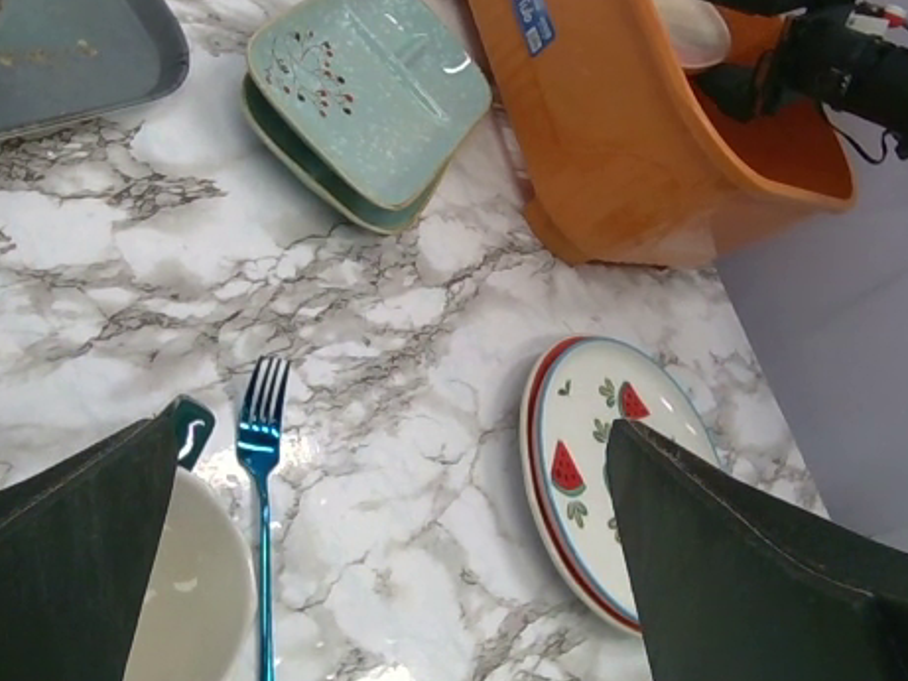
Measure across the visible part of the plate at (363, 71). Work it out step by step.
Physical span: about 13.6 cm
Edge pixels: (303, 3), (445, 163)
Span in pixels = sqrt((445 - 303)^2 + (163 - 3)^2) = 214 px
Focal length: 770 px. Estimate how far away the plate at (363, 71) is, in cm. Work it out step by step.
Distance from the camera = focal length * physical span / span in pixels = 770 * 13.6 / 214 = 48.9 cm
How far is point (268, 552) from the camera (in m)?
0.37
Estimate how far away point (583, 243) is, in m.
0.61
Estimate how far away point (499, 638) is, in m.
0.45
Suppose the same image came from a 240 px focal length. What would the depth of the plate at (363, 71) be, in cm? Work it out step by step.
Distance from the camera = focal length * physical span / span in pixels = 240 * 13.6 / 214 = 15.3 cm
